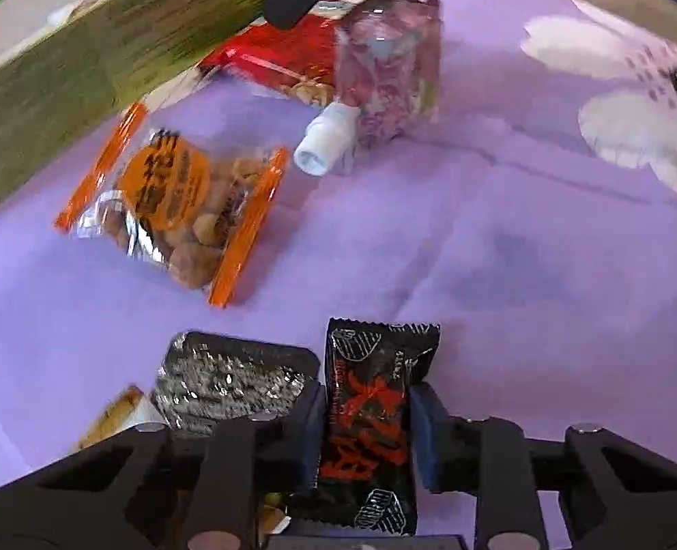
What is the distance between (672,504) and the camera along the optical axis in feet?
0.193

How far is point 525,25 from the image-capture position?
303mm

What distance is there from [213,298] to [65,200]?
0.113 metres

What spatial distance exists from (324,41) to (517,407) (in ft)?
0.675

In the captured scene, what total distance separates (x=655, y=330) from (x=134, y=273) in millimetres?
220

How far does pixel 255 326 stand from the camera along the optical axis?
191 millimetres

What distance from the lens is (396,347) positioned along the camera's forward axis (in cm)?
15.2

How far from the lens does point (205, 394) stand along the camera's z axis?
0.561 ft

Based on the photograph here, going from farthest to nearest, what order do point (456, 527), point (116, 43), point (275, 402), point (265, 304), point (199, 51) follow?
point (199, 51) > point (116, 43) > point (265, 304) > point (275, 402) > point (456, 527)

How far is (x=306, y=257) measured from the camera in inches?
8.13

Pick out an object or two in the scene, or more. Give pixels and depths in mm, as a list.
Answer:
- white cap (327,138): 197 mm
- purple tablecloth (532,257): 201 mm
- orange-edged nut packet (179,209): 202 mm
- silver foil packet (227,387): 172 mm

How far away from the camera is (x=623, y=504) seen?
0.204 feet

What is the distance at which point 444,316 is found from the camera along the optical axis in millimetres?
189

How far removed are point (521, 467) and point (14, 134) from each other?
0.278 meters

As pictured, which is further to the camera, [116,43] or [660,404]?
[116,43]

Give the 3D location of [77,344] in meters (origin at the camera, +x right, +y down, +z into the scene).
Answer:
(-0.108, 0.028, 0.190)

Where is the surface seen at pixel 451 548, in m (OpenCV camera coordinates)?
(0.015, 0.036, 0.059)

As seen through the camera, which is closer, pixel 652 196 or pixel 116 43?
pixel 652 196
